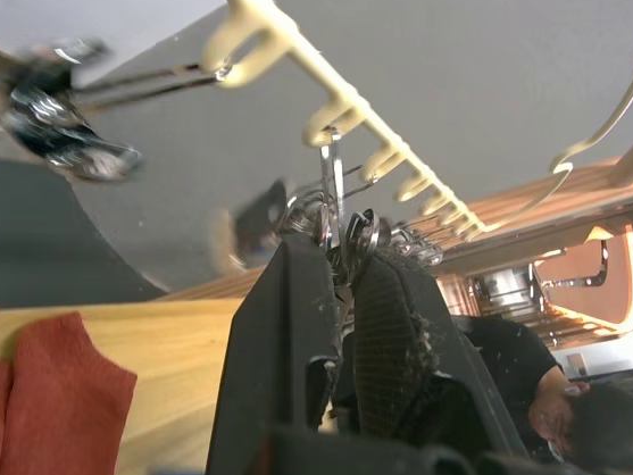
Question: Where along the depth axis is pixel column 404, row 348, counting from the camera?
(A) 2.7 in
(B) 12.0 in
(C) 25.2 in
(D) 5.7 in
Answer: (A) 2.7 in

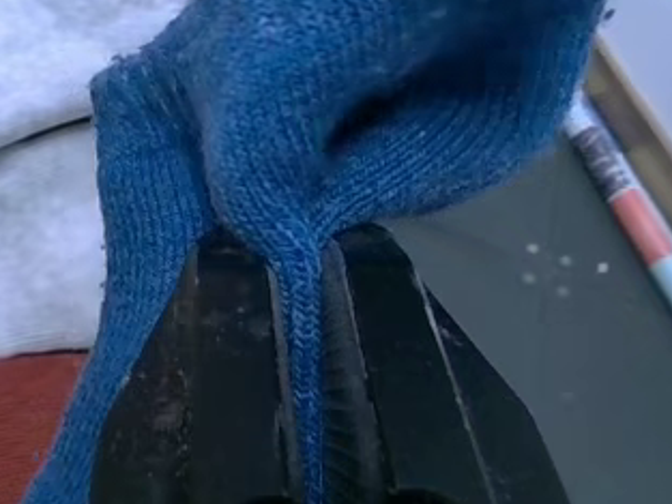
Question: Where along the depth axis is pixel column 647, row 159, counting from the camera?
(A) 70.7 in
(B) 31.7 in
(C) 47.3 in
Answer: (C) 47.3 in

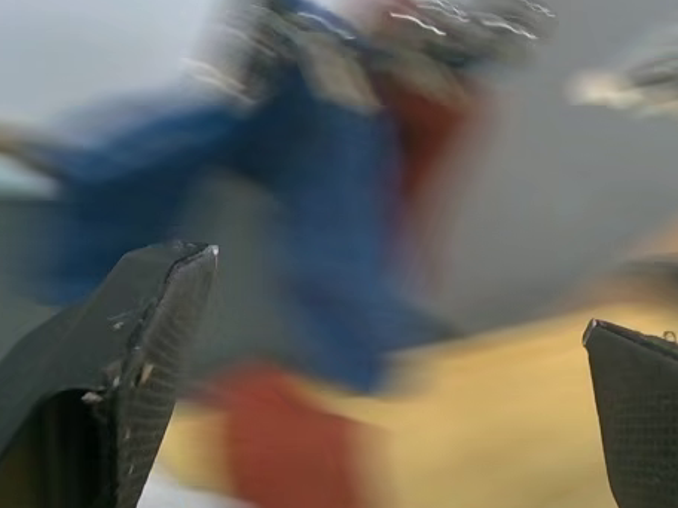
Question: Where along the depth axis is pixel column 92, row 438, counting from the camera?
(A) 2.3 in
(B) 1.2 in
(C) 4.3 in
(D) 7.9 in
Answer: (A) 2.3 in

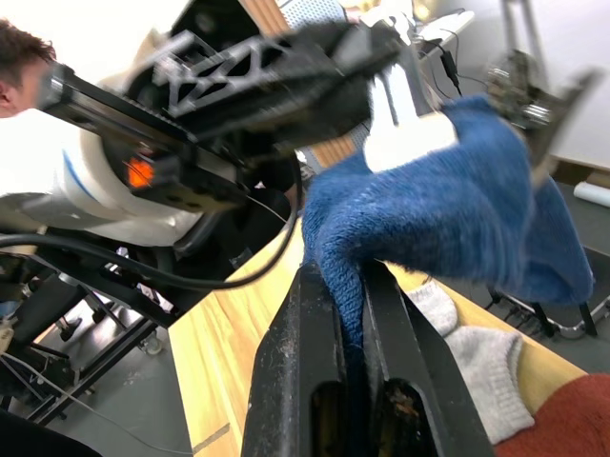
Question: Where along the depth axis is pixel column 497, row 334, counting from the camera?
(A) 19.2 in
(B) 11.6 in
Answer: (B) 11.6 in

